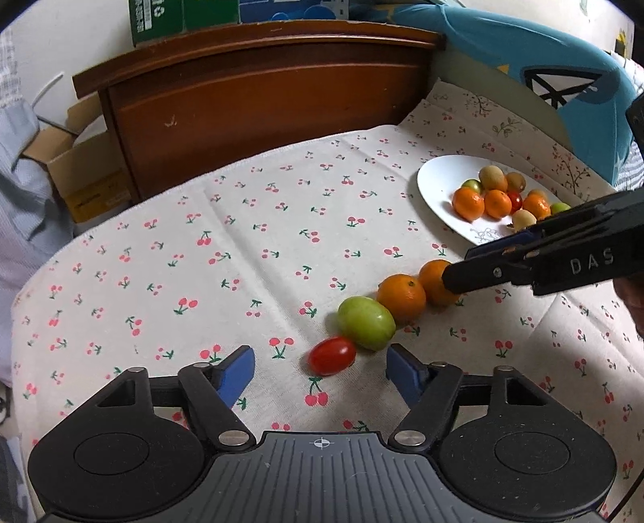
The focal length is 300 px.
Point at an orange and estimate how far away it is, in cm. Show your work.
Pixel: (401, 293)
Opposite edges: (386, 278), (419, 315)
Size in the image = √((419 − 386)² + (315 − 278)²) = 50 px
Actual size ≈ 3.1 cm
Distance from the camera = focal length × actual size ÷ size in the image = 300 × 3.1 ÷ 50 = 18.6 cm
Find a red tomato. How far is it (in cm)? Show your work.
Pixel: (332, 355)
Opposite edges: (309, 367), (354, 344)
Size in the image = √((354 − 309)² + (367 − 344)²) = 51 px
Actual size ≈ 2.7 cm
Distance from the camera = focal length × actual size ÷ size in the image = 300 × 2.7 ÷ 51 = 15.9 cm
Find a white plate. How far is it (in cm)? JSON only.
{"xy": [441, 175], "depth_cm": 30.1}
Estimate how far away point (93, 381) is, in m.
0.15
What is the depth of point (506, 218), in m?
0.26
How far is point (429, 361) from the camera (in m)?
0.17
